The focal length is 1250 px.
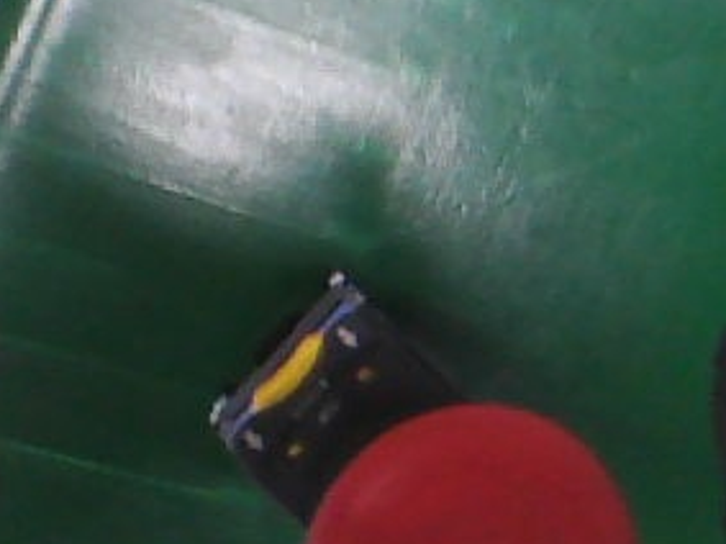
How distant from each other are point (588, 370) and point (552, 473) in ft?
0.200

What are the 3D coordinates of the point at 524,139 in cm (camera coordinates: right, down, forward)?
(2.7, -2.2, 21.1)

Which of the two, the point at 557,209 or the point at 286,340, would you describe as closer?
the point at 286,340

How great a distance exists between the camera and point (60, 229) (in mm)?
198

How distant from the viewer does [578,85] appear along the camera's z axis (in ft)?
0.693

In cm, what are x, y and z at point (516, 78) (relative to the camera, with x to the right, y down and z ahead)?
(2.6, -3.2, 20.9)

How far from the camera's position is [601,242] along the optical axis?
8.58 inches

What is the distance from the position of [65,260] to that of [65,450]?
0.099ft

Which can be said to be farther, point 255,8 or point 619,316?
point 619,316

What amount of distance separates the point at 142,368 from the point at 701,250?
98 millimetres

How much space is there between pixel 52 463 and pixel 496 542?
7.8cm

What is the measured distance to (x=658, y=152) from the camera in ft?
0.711

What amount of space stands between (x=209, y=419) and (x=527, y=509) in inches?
2.56

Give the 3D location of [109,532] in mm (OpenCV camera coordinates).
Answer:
(-40, 41, 209)

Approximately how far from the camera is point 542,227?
0.215 metres

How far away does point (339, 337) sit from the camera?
18.6 centimetres

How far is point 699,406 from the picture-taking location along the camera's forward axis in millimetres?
228

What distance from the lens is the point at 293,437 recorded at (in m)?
0.187

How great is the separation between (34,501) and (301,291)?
0.172 feet

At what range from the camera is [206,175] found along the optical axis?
201mm

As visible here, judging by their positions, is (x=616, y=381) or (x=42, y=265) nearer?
(x=42, y=265)
